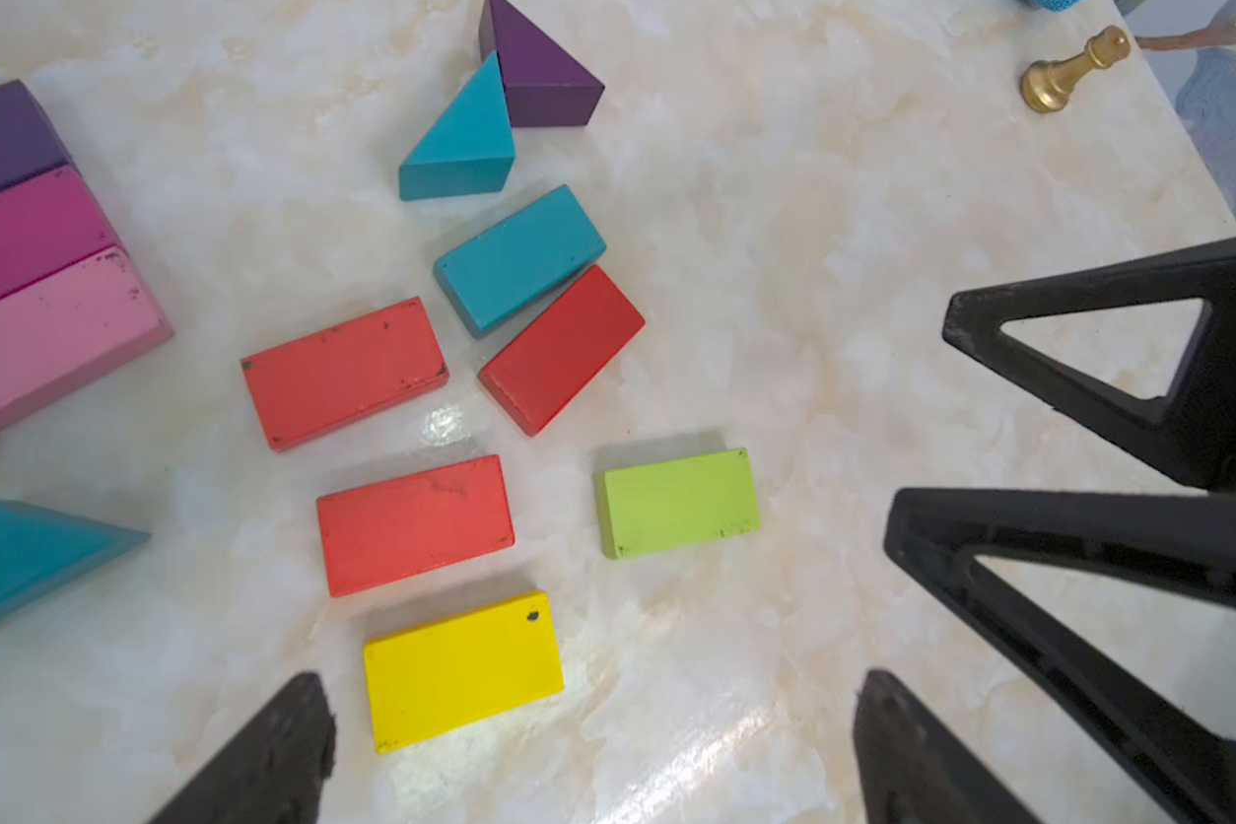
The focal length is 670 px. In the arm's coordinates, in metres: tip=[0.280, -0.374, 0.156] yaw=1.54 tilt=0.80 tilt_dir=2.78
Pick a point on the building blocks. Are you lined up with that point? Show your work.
Building blocks: pixel (414, 525)
Spot straight below the gripper: (470, 616)
Offset right in the picture ≈ -0.020 m
Offset up in the picture ≈ 0.026 m
Picture right, in the arm's axes = (cos(yaw), sin(yaw)) = (cos(1.54), sin(1.54)) = (0.031, 1.000)
Picture up, in the arm's axes = (-sin(yaw), cos(yaw)) = (-1.000, 0.031)
Move = offset right × picture right + offset up × picture up = -0.020 × (0.031, 1.000) + 0.026 × (-1.000, 0.031) = (-0.027, -0.019) m
New position = tip + move = (0.280, -0.374) + (-0.027, -0.019) = (0.253, -0.393) m
Length of the move = √((-0.027)² + (-0.019)²) = 0.033 m
Lined up (within 0.02 m)? 0.033 ≥ 0.02, so no
